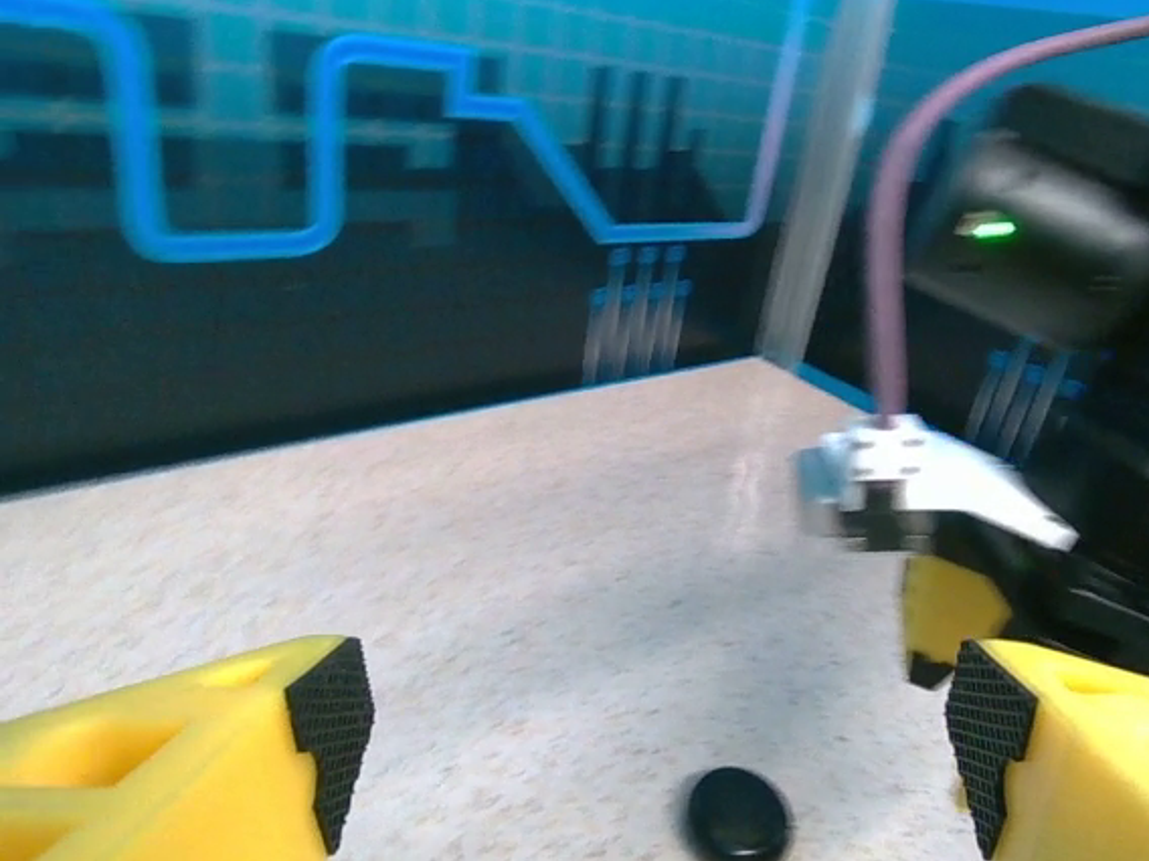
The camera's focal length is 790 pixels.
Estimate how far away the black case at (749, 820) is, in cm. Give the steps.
Real span ~ 4.6 cm
Endpoints: (686, 820), (789, 820)
Apparent span = 789 - 686 = 103 px
Depth = focal length * real span / apparent span = 790 * 4.6 / 103 = 35.3 cm
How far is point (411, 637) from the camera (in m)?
0.44
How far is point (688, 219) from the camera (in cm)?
81.3
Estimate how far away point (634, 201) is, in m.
0.76
